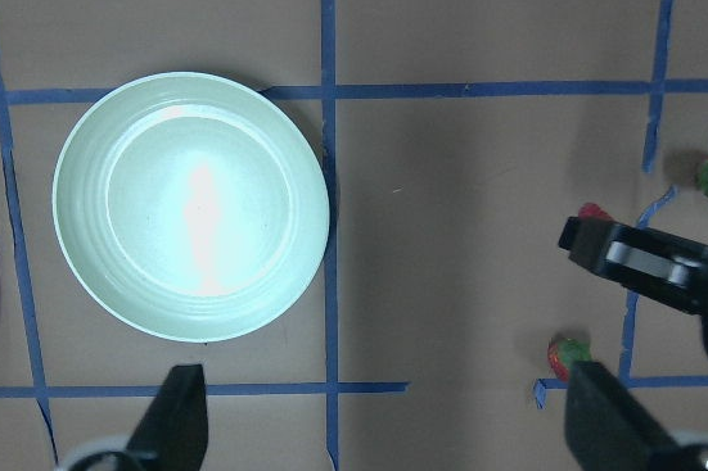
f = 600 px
width of the mint-green plate in scene:
195mm
